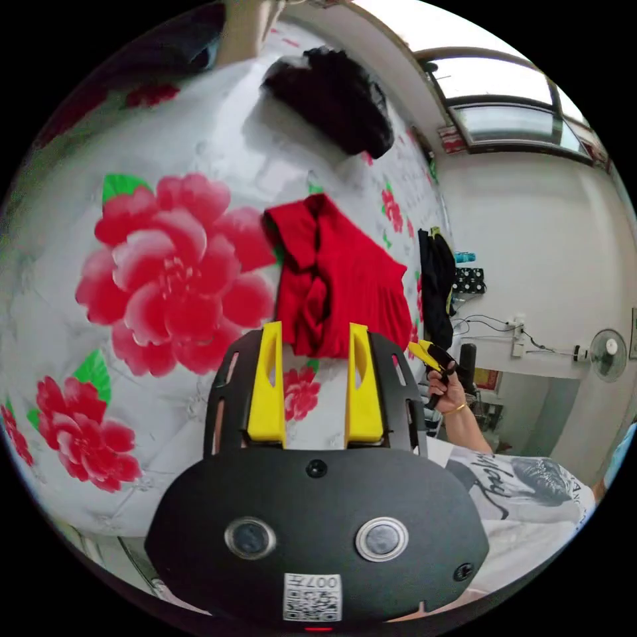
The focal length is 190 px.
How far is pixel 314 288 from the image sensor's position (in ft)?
0.93

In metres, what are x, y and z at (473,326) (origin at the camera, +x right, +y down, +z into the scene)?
(1.564, 0.025, 1.551)

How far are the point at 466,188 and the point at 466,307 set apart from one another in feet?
4.57

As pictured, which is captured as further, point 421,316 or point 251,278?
point 421,316

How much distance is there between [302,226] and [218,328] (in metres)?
0.20

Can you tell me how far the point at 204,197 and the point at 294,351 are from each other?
0.829 feet

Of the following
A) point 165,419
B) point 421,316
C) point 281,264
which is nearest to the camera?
point 165,419

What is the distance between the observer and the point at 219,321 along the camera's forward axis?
0.686 ft

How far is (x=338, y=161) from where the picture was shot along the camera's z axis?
1.181 ft

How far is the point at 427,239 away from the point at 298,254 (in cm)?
93.9

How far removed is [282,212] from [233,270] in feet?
0.39

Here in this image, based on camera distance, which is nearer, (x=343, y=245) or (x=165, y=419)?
(x=165, y=419)

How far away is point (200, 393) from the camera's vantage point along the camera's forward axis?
0.629 feet

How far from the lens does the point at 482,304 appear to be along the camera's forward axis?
58.31 inches

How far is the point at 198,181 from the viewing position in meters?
0.17

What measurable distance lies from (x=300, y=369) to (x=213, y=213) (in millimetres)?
266

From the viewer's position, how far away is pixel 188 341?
182 mm

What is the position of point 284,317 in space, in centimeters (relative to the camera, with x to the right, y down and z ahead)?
(-5.4, -1.0, 26.6)

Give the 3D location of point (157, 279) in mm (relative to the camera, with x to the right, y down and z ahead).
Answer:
(-179, -49, 153)

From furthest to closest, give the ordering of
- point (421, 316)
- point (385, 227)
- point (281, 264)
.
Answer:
1. point (421, 316)
2. point (385, 227)
3. point (281, 264)

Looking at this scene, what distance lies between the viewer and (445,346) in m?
0.95

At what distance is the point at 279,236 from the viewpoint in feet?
0.86

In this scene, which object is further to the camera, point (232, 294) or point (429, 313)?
point (429, 313)
